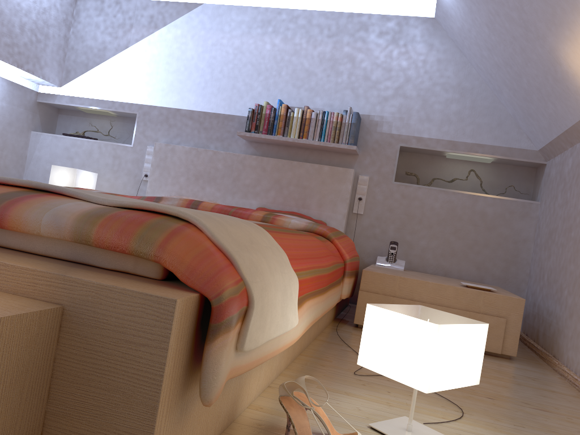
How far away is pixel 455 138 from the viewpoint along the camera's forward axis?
12.0 ft

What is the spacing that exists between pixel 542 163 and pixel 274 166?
1.92 metres

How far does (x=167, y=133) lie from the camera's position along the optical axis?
13.8 ft

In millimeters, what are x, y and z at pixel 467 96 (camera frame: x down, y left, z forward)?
(-883, -1291, 3652)

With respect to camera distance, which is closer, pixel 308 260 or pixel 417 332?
pixel 417 332

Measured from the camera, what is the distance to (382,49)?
3.81m

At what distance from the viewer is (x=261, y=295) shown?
107 cm

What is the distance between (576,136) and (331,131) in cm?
158

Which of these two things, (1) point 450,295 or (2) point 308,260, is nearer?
(2) point 308,260

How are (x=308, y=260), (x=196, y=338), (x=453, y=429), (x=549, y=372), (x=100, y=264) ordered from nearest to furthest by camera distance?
1. (x=196, y=338)
2. (x=100, y=264)
3. (x=453, y=429)
4. (x=308, y=260)
5. (x=549, y=372)

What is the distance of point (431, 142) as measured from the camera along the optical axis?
3.69 m

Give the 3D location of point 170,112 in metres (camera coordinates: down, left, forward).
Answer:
(-0.87, 1.00, 4.19)

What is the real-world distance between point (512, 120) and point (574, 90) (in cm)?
108

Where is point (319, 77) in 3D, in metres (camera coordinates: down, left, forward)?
(-1.09, -0.23, 3.91)

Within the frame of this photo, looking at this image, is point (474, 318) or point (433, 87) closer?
point (474, 318)

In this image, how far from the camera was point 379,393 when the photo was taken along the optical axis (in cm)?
168

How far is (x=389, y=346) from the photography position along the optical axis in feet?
4.27

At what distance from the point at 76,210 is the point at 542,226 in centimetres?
313

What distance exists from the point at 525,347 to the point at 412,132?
165 cm

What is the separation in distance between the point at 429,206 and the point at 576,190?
3.51 feet

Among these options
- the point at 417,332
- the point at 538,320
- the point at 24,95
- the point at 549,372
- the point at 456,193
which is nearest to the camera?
the point at 417,332

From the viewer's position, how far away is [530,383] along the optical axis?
2184 millimetres

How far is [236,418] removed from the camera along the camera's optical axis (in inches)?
50.5
